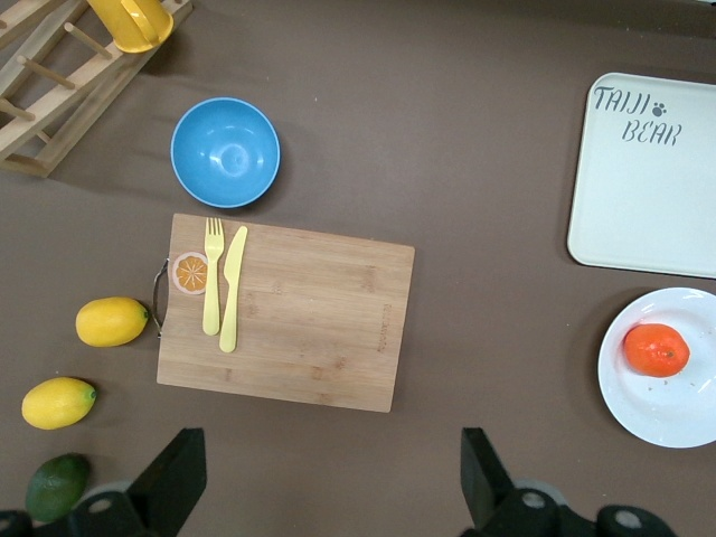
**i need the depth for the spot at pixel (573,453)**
64.5cm

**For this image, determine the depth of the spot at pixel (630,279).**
62.4cm

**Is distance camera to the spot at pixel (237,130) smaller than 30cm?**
no

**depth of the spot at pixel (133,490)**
11.6cm

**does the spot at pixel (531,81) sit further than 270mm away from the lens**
yes

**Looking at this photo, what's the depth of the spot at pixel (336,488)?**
63.5cm

